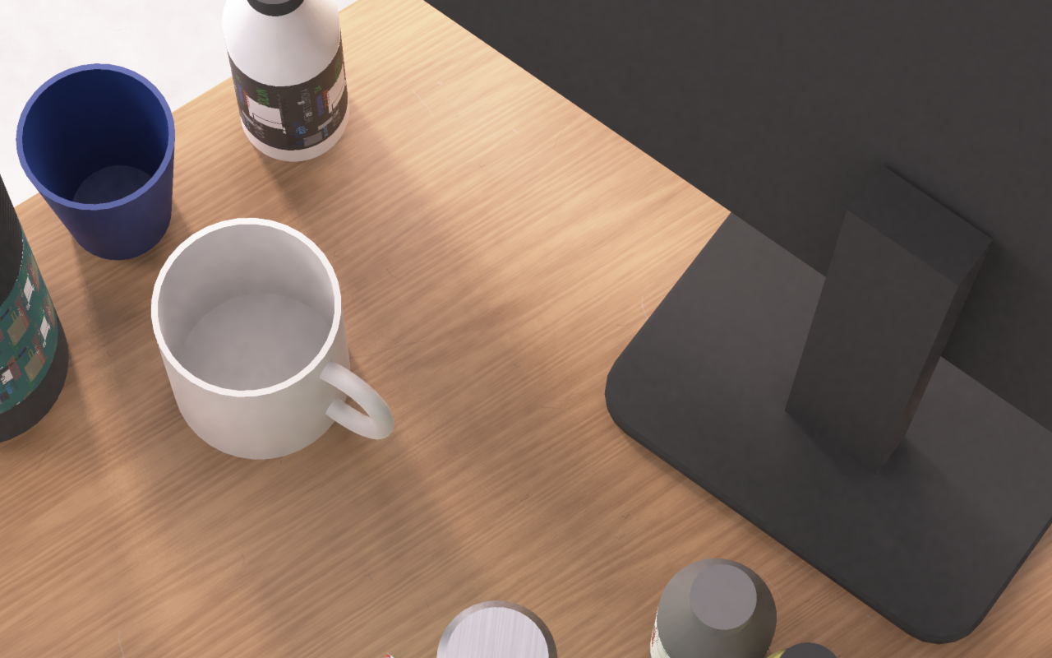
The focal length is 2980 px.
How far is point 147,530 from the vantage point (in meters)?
1.458

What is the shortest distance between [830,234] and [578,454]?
212 mm

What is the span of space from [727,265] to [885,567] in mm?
173

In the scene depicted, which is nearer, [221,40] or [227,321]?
[227,321]

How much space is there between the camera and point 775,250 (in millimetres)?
1499

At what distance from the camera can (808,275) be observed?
1.495 meters

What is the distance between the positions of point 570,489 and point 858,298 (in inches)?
9.26

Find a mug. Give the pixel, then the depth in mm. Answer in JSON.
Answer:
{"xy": [256, 337], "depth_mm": 1487}

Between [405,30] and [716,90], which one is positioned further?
[405,30]

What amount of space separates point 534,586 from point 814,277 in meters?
0.211

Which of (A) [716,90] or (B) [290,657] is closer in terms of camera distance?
(A) [716,90]

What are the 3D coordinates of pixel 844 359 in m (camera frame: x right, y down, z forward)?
(0.145, 0.014, 1.359)

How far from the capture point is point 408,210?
1515mm

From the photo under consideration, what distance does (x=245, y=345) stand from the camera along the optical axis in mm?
1485

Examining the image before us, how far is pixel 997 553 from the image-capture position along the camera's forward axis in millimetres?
1449

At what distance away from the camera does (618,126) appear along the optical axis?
1382 millimetres

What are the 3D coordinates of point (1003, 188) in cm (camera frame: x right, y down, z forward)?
(18.8, -5.5, 117.1)

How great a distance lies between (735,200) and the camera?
1.363 metres
